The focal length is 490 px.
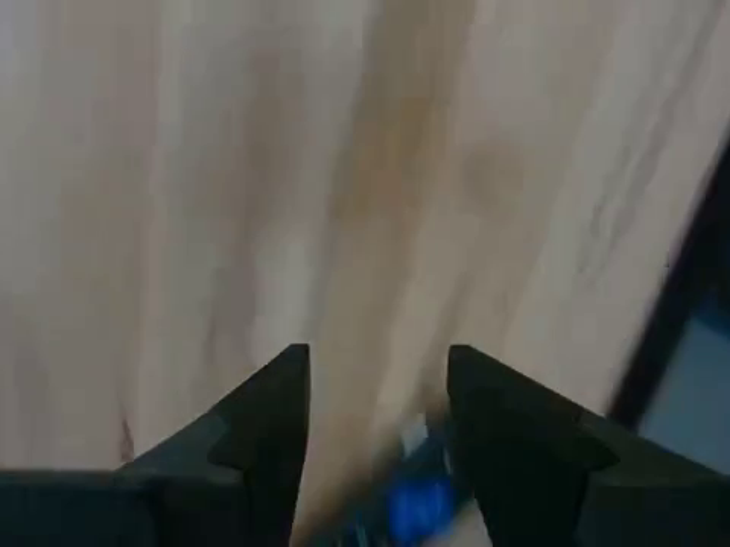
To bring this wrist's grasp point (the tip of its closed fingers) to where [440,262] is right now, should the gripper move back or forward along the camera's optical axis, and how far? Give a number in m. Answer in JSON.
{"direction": "forward", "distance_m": 0.071}

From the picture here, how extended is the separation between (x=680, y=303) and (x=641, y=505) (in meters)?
0.18

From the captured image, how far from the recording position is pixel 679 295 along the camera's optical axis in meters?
0.20

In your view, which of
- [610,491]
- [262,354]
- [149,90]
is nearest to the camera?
[610,491]

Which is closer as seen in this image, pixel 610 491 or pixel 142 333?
pixel 610 491

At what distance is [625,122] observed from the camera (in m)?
0.18

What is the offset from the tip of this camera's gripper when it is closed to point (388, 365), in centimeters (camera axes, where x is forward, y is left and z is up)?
(8.0, -0.6, -1.5)

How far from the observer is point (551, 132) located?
173mm

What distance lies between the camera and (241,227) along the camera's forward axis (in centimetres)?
16.1

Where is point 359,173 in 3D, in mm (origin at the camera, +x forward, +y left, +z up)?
(164, 2, 33)

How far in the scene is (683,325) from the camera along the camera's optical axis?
0.20 m

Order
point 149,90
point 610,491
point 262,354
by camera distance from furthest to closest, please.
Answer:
point 262,354, point 149,90, point 610,491

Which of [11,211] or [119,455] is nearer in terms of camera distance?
[11,211]

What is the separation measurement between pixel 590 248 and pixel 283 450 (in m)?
0.16

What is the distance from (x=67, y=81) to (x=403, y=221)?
0.11 m

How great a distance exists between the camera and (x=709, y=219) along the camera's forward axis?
0.627 ft

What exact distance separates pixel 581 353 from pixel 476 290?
0.06m

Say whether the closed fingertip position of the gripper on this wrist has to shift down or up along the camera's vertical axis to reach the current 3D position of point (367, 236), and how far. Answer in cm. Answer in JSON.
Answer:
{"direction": "up", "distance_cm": 3.3}

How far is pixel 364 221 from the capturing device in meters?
0.17

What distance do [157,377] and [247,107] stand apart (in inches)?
3.90

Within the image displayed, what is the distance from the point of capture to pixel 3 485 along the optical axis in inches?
1.30

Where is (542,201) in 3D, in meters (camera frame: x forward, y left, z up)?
(0.181, -0.063, 0.026)

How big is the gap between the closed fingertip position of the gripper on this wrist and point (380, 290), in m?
0.07

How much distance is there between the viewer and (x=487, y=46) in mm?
159

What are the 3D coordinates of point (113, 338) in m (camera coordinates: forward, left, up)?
(0.164, 0.087, -0.022)

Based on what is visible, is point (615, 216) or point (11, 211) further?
point (615, 216)

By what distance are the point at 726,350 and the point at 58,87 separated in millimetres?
263
